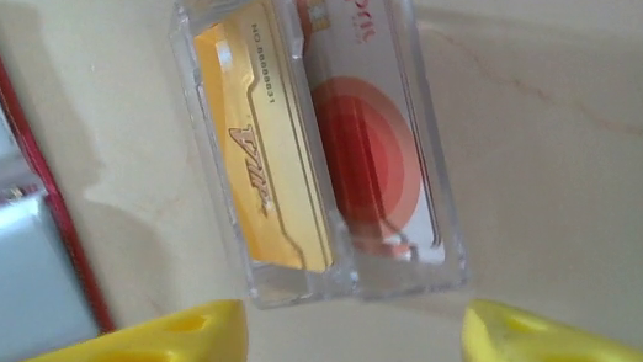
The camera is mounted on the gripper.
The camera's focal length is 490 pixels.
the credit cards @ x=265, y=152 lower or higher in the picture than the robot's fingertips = higher
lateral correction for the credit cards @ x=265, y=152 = left
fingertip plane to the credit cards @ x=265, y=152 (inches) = 2.8
